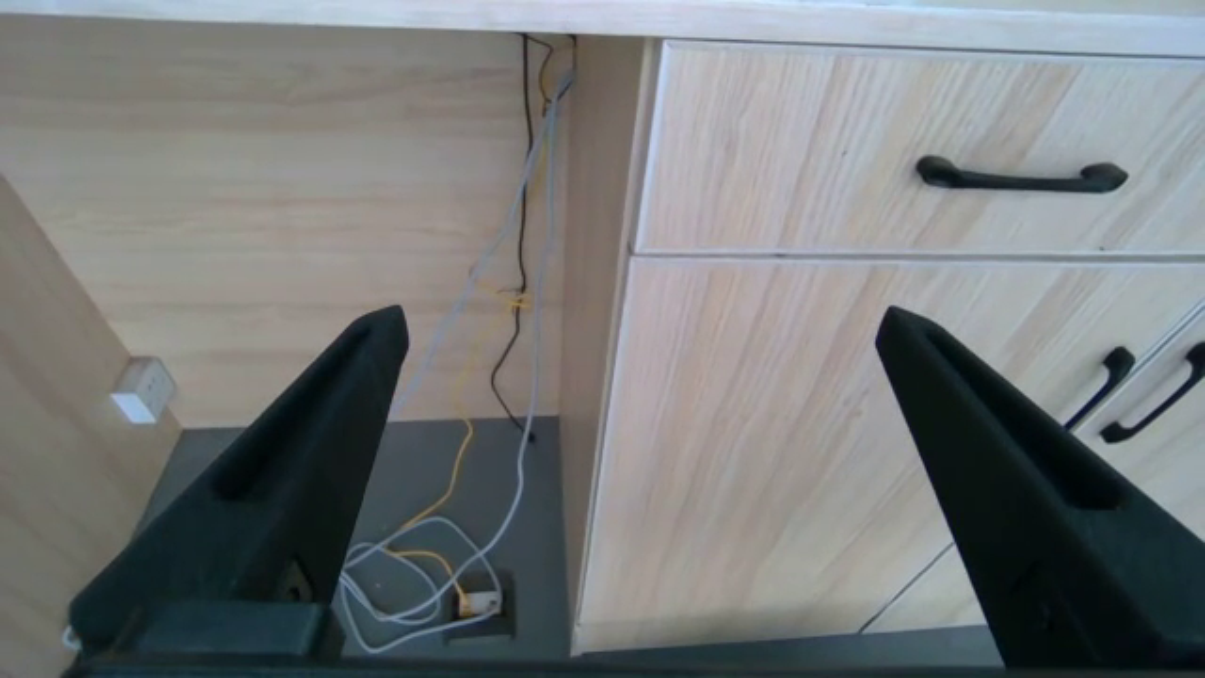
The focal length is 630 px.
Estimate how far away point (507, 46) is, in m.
0.770
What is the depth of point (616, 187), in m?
0.383
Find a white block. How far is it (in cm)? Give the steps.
Position in the image: (144, 392)
Opposite edges: (127, 417), (161, 361)
Apparent size = sqrt((161 - 127)^2 + (417 - 361)^2) = 66 px
Physical size: about 10.6 cm
Distance from the camera = focal length * physical size / apparent size = 630 * 10.6 / 66 = 101.2 cm
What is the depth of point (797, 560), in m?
0.726
